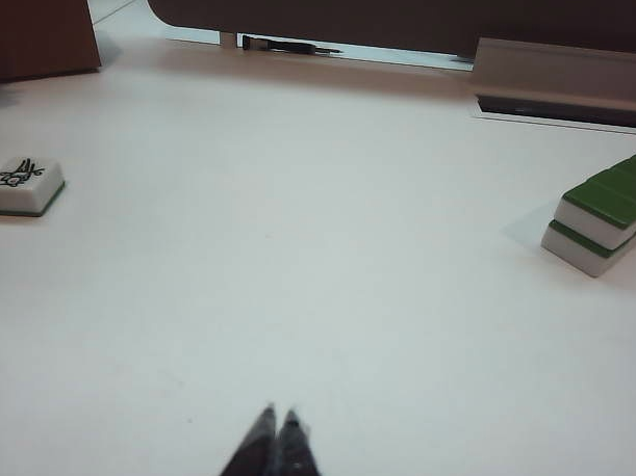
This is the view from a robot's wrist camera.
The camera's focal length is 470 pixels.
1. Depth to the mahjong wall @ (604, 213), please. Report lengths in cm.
29.9 cm
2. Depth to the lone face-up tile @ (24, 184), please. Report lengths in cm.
32.1 cm
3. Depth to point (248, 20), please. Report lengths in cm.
61.0 cm
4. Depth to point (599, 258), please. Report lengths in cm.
31.1 cm
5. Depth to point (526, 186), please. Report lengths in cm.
40.8 cm
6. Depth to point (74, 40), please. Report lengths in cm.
51.7 cm
